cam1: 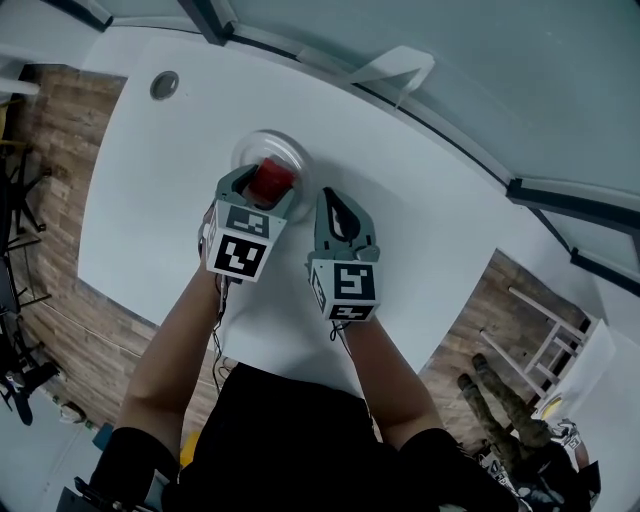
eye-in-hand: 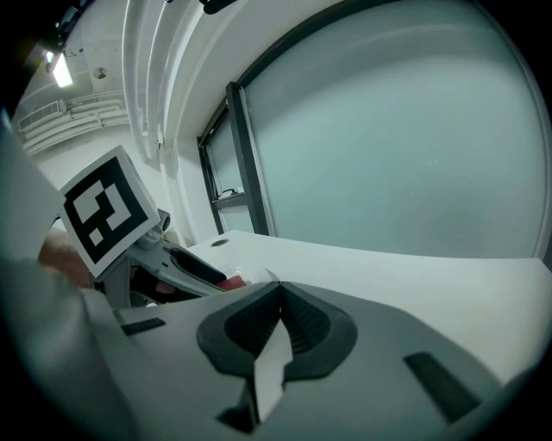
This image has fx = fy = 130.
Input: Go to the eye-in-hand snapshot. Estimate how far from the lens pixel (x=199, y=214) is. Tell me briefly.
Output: Maybe 1445 mm.
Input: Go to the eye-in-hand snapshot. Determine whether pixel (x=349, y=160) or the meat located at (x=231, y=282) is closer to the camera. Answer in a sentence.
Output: The meat located at (x=231, y=282) is nearer the lens.
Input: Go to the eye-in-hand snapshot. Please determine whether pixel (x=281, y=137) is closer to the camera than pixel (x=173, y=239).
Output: yes
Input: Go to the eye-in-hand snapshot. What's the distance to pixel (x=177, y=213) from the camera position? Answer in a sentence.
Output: The camera is 1755 mm from pixel (x=177, y=213).
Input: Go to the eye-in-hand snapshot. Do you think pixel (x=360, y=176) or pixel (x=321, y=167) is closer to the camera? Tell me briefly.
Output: pixel (x=360, y=176)
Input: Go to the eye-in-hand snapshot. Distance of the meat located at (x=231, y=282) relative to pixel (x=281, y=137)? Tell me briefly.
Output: Straight line: 767 mm.
